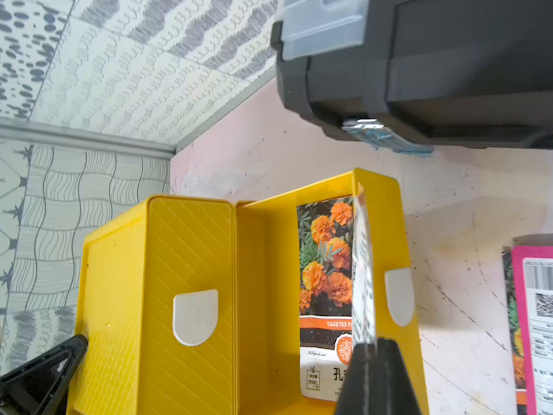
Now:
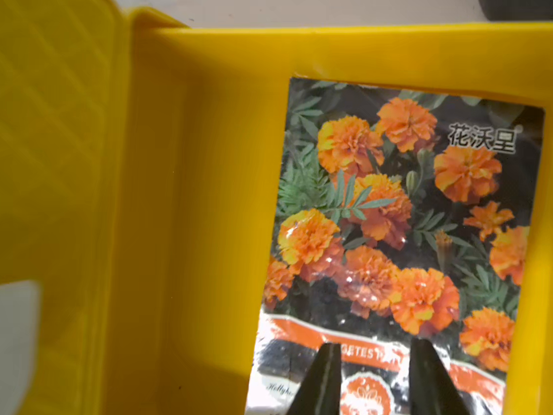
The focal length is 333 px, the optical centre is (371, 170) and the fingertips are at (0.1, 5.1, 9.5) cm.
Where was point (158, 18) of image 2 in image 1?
[244, 201]
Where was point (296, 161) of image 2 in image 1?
[304, 241]
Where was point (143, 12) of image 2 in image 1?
[239, 202]
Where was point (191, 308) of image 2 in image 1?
[273, 324]
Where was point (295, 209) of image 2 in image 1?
[307, 263]
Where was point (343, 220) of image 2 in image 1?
[324, 262]
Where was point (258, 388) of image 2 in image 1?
[304, 354]
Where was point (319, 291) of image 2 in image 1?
[321, 299]
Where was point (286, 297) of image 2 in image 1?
[309, 306]
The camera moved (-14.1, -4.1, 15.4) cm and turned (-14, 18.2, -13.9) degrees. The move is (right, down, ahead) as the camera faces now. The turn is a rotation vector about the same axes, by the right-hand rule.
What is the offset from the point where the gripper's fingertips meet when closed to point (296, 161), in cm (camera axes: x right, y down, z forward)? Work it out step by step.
Match in image 1: (304, 241)
Lens distortion: small
Corrected for the turn = (304, 241) rotated by (14, -18.2, 13.9) degrees = (178, 128)
Disparity in x = 178 − 296 = -118 px
Pixels from centre = 178 − 371 = -193 px
Depth = (focal length × move right − pixels from centre × move ahead) / disparity = (333 × (-14.1) − (-193) × 15.4) / (-118) = (-4695.3 − (-2972.2)) / (-118) = -1723.1 / (-118) = 14.6 cm
Right of the camera = (x − centre x) × depth / focal length = (296 − 371) × 14.6 / 333 = -3.3 cm
Down from the camera = (y − centre y) × depth / focal length = (161 − 170) × 14.6 / 333 = -0.4 cm
From the fingertips = (right, down, depth) − fingertips = (-3.3, -0.4, 14.6) − (0.1, 5.1, 9.5) = (-3.4, -5.5, 5.1) cm
Is that point where the fingertips would close? no
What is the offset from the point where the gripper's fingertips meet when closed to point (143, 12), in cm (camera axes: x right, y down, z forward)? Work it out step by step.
Match in image 1: (239, 202)
Lens distortion: small, but non-square pixels can throw off triangulation
Depth ≈ 11.5 cm
Right of the camera ≈ -7.9 cm
Down from the camera ≈ -5.1 cm
From the fingertips = (right, down, depth) − fingertips = (-7.9, -5.1, 11.5) − (0.1, 5.1, 9.5) = (-8.0, -10.2, 2.0) cm
Is that point where the fingertips would close? no
